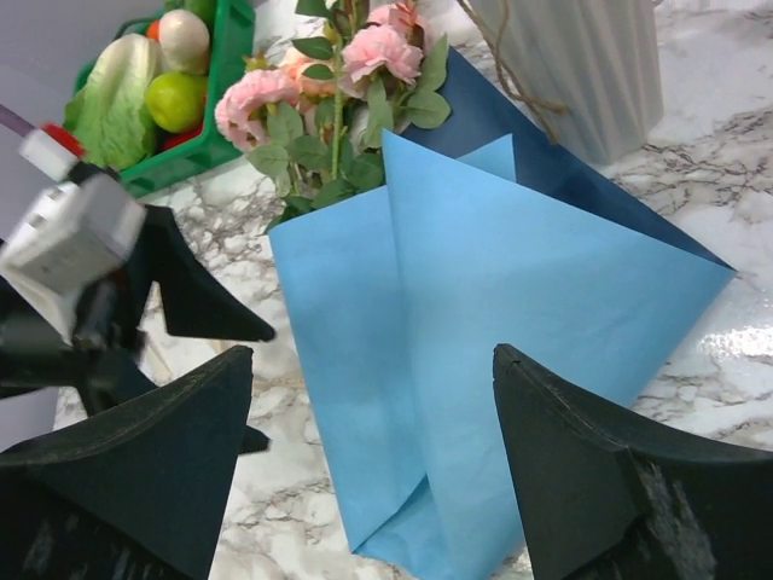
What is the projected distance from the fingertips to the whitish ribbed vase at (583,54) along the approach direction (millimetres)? Around 164 mm
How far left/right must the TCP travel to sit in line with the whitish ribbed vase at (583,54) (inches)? 4.2 in to the right
